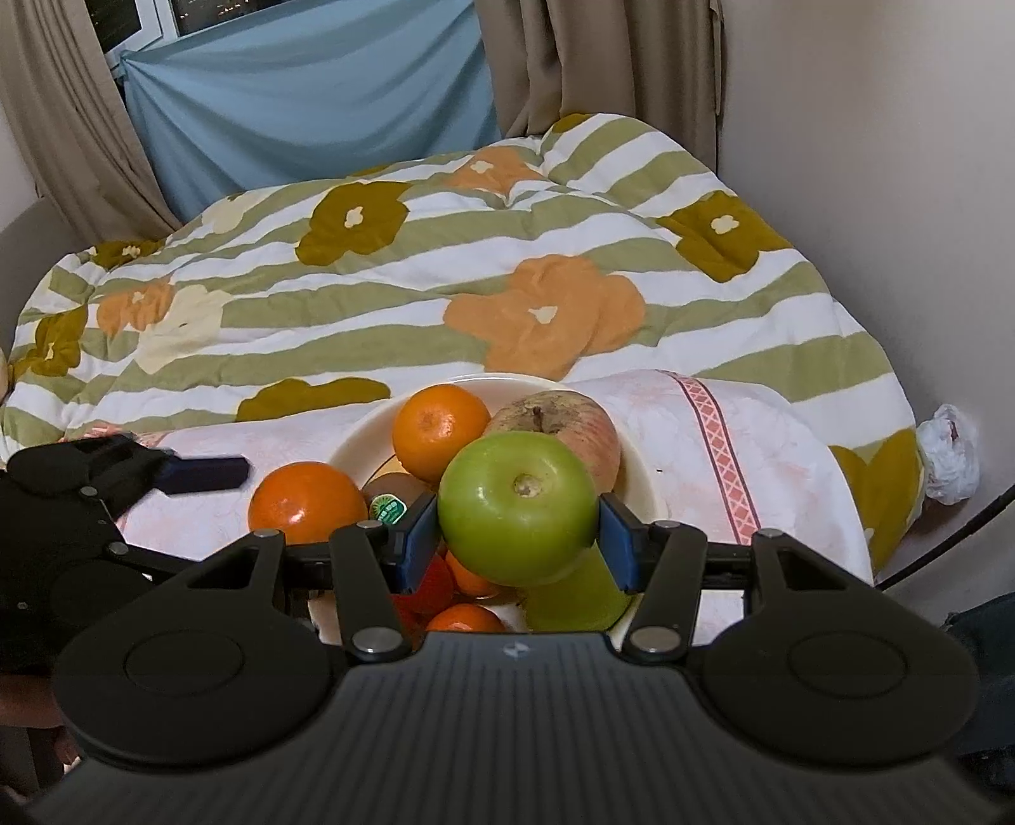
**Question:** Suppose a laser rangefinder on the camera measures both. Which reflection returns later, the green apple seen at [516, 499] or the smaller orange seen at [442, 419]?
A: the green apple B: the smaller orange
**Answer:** B

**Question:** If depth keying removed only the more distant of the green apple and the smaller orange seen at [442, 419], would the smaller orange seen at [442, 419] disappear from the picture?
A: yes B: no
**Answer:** A

